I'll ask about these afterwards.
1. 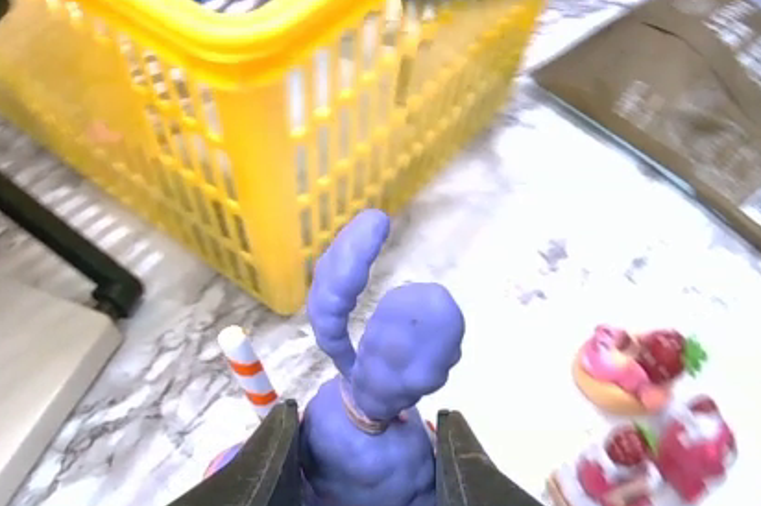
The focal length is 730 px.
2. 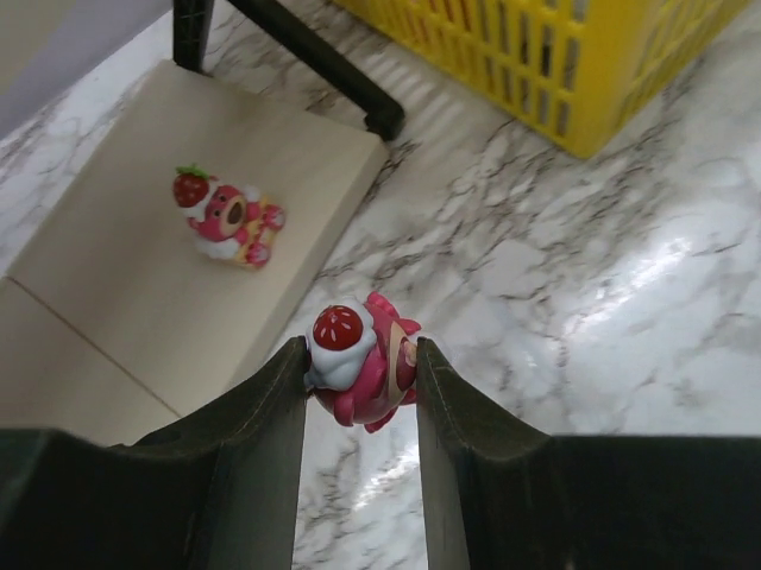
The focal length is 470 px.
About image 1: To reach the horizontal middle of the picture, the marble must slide left.
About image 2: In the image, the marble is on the right.
